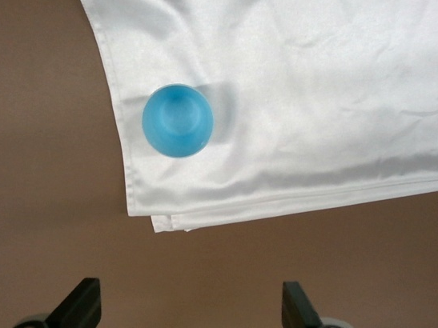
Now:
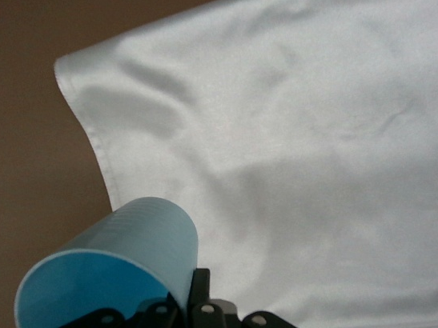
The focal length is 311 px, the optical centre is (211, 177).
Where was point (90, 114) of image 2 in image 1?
[97, 11]
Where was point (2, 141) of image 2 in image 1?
[8, 29]
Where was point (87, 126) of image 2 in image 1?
[95, 22]
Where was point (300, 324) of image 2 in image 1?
[253, 191]
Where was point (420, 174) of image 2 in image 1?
[344, 84]
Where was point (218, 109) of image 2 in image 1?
[205, 19]
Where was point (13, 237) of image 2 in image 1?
[17, 120]
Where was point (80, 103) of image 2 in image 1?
[91, 0]
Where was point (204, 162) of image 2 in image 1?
[191, 63]
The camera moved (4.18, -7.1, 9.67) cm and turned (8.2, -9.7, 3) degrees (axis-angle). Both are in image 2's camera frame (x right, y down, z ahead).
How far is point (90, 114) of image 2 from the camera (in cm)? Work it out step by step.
Match in image 1: (97, 11)
Lens distortion: small
With the camera's turn undone = (97, 11) rotated by (-8.2, 9.7, -3) degrees = (152, 75)
Disparity in x = 152 - 90 = 62 px
Pixels from centre = 152 - 211 = -59 px
Depth = (focal length * move right - pixels from centre * move ahead) / disparity = (311 * 4.18 - (-59) * 9.67) / 62 = (1299.98 - (-570.53)) / 62 = 1870.51 / 62 = 30.2 cm
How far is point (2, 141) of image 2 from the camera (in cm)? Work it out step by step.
Match in image 1: (8, 29)
Lens distortion: small
With the camera's turn undone = (8, 29) rotated by (-8.2, 9.7, -3) degrees = (79, 98)
Disparity in x = 79 - 2 = 77 px
Pixels from centre = 79 - 211 = -132 px
Depth = (focal length * move right - pixels from centre * move ahead) / disparity = (311 * 4.18 - (-132) * 9.67) / 77 = (1299.98 - (-1276.44)) / 77 = 2576.42 / 77 = 33.5 cm
